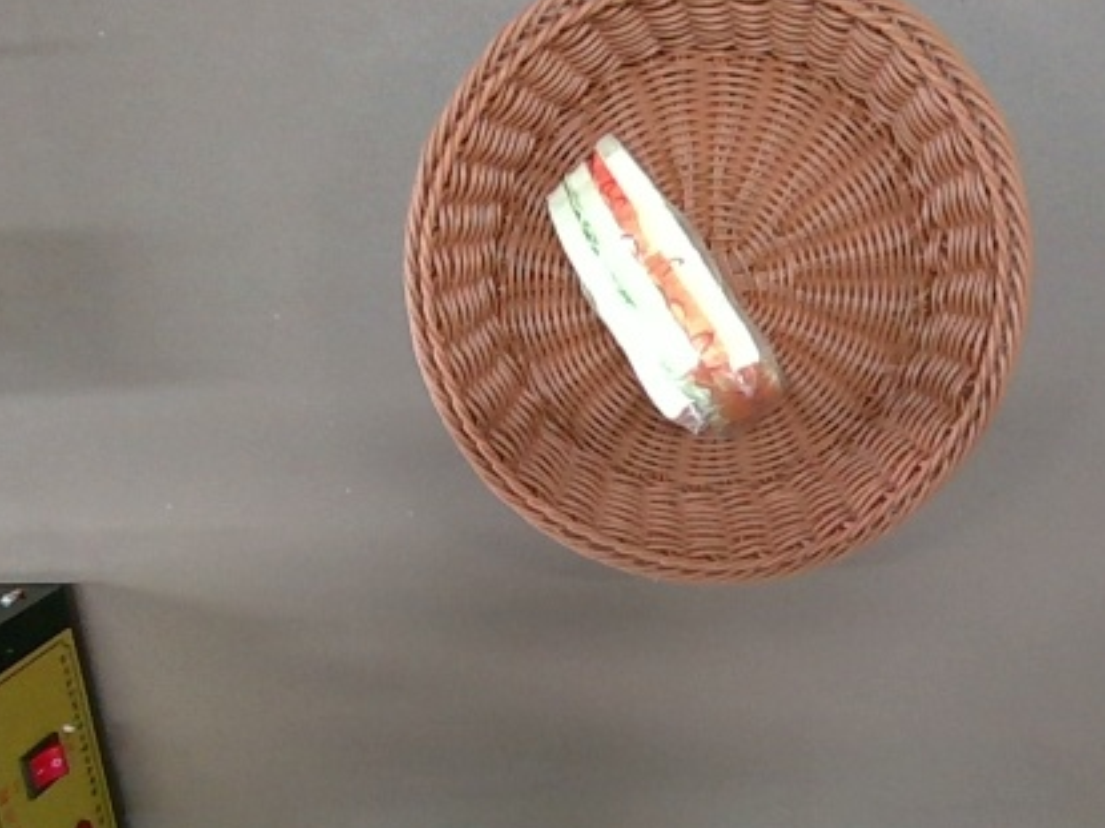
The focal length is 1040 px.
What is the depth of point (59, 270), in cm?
54.0
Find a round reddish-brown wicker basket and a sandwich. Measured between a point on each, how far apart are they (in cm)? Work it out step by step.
Round reddish-brown wicker basket: at (480, 392), depth: about 51.7 cm
Sandwich: at (666, 286), depth: about 44.6 cm
Offset in the image plane: about 10.0 cm
Depth offset = 51.7 - 44.6 = 7.1 cm
Distance = sqrt(offset in the image plane^2 + depth offset^2) = sqrt(10.0^2 + 7.1^2) = 12.3 cm
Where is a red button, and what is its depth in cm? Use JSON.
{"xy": [46, 757], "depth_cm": 55.5}
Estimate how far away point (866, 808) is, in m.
0.628
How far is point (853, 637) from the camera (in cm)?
59.4
